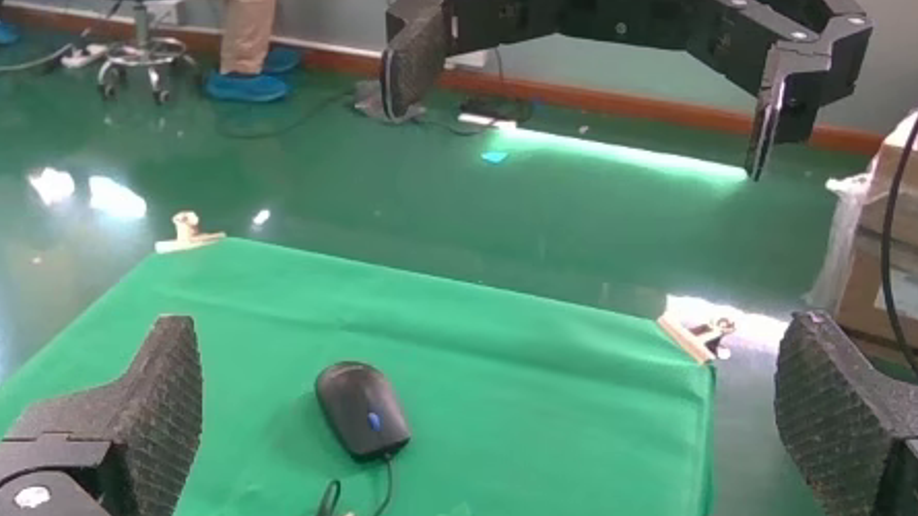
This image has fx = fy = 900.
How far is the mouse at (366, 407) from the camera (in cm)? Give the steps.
True span ≈ 5.8 cm
Endpoints: (330, 426), (394, 393)
Span in the image = √((394 − 330)² + (426 − 393)²) = 72 px
Depth = focal length × true span / span in the image = 900 × 5.8 / 72 = 72.5 cm
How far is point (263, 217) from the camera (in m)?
2.673
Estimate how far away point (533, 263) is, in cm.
247.8
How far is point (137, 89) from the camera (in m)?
3.469
